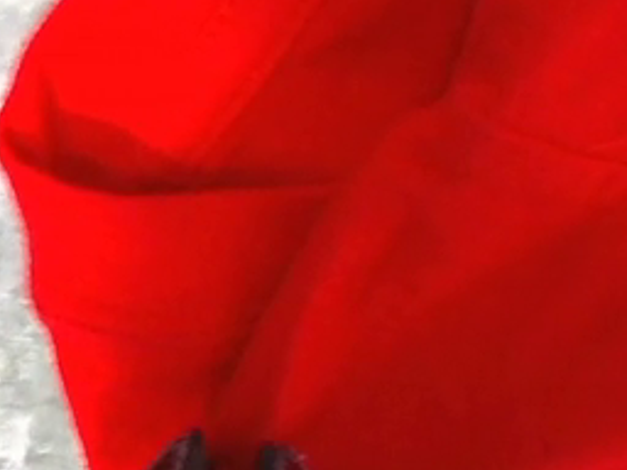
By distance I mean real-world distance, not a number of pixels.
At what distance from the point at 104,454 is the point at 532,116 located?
0.284ft

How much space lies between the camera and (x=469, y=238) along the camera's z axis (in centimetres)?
14.3

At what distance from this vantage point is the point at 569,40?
13.3 cm

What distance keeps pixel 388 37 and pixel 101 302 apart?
0.057 m

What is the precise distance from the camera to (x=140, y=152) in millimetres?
140

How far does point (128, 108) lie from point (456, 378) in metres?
0.064

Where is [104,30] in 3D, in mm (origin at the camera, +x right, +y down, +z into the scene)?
(-29, -28, 134)

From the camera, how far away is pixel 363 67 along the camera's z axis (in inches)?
5.44

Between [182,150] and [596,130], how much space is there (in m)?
0.058

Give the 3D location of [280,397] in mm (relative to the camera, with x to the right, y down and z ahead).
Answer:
(-5, 25, 148)

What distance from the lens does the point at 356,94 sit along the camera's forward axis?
13.9 cm

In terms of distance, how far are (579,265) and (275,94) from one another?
52 millimetres

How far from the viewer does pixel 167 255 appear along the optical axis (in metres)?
0.143

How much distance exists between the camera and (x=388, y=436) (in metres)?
0.152

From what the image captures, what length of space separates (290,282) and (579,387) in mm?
48

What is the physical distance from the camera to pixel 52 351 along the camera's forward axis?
0.502 ft

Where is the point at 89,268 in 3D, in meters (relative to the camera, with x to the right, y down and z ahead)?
(-0.034, 0.005, 0.143)

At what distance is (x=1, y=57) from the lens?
0.141 meters
